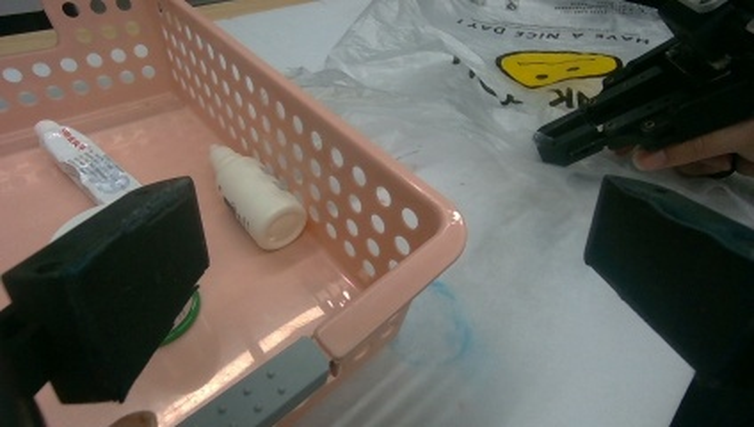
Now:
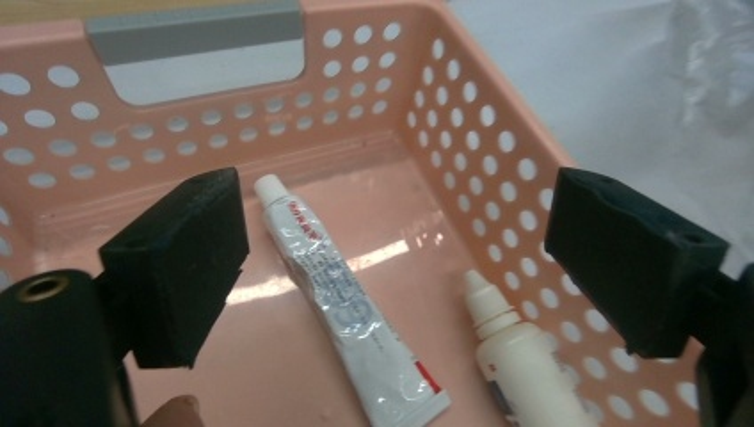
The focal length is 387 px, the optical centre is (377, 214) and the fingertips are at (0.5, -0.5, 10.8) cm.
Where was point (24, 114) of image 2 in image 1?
out of view
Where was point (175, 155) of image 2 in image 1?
out of view
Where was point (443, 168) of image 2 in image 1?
[206, 104]
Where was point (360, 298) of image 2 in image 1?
[118, 173]
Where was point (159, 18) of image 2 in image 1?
out of view
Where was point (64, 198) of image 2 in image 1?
out of view
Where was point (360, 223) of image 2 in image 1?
[140, 148]
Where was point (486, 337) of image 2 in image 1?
[217, 173]
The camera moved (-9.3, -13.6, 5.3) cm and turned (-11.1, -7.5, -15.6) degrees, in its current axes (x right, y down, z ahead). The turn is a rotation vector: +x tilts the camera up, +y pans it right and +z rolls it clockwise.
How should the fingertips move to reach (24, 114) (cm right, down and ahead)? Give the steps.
Same point in image 1: out of view, so can't triangulate
Depth by eye ≈ 14.4 cm
Right of the camera ≈ -13.3 cm
Down from the camera ≈ -3.7 cm
From the fingertips = (right, down, depth) − fingertips = (-13.3, -3.7, 14.4) − (0.5, -0.5, 10.8) = (-13.8, -3.2, 3.6) cm
Between the fingers? no
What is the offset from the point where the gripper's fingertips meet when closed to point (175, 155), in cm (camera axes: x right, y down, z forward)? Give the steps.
Same point in image 1: out of view, so can't triangulate
Depth by eye ≈ 18.7 cm
Right of the camera = (x − centre x) × depth ÷ focal length = (175 − 377) × 18.7 ÷ 387 = -9.8 cm
Down from the camera = (y − centre y) × depth ÷ focal length = (155 − 214) × 18.7 ÷ 387 = -2.9 cm
From the fingertips = (right, down, depth) − fingertips = (-9.8, -2.9, 18.7) − (0.5, -0.5, 10.8) = (-10.3, -2.4, 7.9) cm
Between the fingers? no
